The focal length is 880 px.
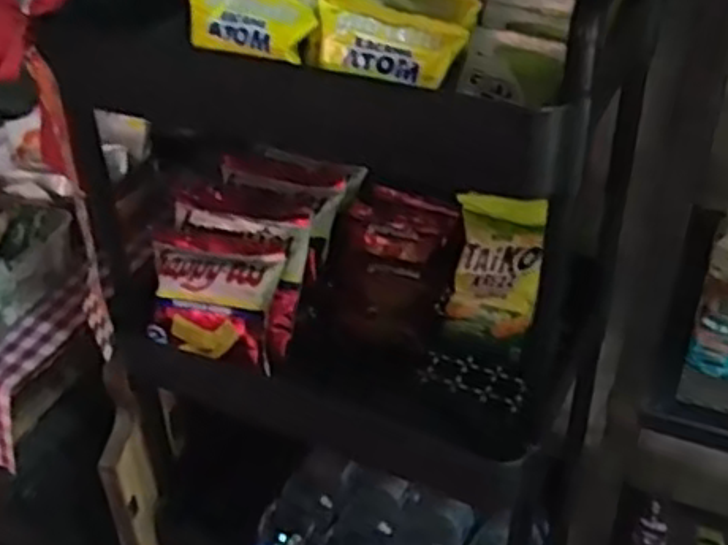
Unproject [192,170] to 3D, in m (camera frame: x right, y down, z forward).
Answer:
(-0.225, -0.134, 1.149)

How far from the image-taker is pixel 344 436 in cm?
108.4

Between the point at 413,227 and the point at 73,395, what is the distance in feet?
1.452

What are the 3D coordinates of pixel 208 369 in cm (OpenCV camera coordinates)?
(-18.4, 11.5, 104.1)

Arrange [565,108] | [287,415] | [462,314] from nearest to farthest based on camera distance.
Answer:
[565,108] → [462,314] → [287,415]

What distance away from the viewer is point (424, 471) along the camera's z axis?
103.4 cm

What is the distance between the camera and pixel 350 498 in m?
1.017

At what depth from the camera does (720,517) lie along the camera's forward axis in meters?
0.974

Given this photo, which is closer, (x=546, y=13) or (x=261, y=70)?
(x=546, y=13)

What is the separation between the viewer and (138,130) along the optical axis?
3.337 feet

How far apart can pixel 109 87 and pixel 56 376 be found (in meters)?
0.331

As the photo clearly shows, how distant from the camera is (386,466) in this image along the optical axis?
1.059 meters

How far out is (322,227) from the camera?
89.5 cm

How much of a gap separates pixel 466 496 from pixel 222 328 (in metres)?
0.384

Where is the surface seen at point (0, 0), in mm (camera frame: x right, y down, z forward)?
(-276, -206, 658)

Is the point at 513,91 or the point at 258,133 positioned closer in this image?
the point at 513,91

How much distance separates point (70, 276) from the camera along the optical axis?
38.08 inches

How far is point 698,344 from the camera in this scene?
2.055ft

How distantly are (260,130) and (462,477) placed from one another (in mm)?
515

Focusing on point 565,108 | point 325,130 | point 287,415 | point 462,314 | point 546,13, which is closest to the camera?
point 565,108

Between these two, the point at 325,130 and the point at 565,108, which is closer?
the point at 565,108

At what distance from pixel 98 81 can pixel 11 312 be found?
27.8 centimetres

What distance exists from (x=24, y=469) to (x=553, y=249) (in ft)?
2.044
